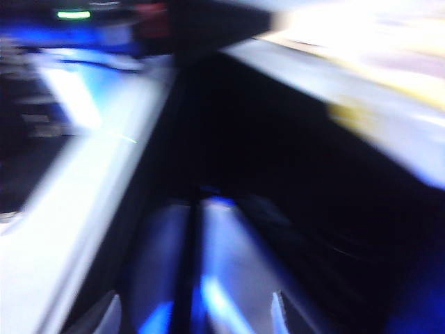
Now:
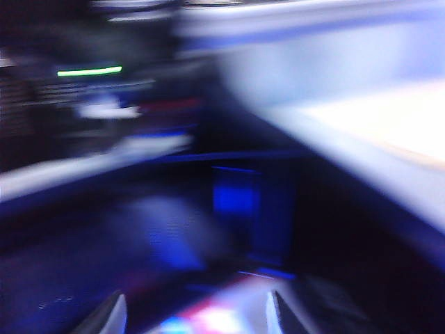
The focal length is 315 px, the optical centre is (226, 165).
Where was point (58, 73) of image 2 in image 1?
moved
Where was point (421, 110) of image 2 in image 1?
[326, 19]
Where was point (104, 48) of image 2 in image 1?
moved
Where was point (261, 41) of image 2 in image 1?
out of view
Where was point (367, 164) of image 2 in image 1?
[255, 59]
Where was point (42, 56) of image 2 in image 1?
moved
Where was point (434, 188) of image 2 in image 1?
[304, 70]
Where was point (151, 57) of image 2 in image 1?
moved
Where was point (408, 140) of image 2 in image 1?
[301, 40]
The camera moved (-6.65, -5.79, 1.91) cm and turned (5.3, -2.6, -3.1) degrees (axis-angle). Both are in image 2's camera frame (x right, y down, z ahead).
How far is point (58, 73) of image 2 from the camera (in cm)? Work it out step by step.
Same point in image 1: it moved, so can't triangulate
Depth ≈ 19.5 cm
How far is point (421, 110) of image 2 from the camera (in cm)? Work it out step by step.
Same point in image 1: (326, 19)
Lens distortion: small
With the camera's turn undone = (326, 19) rotated by (-5.3, 2.6, 3.1) degrees = (345, 57)
Shift in x = 345 − 421 = -76 px
Pixels from centre = 345 − 226 = 119 px
Depth = (focal length × move right − pixels from centre × move ahead) / shift = (315 × (-6.65) − 119 × 1.91) / (-76) = (-2094.75 − 227.29) / (-76) = -2322.04 / (-76) = 30.6 cm
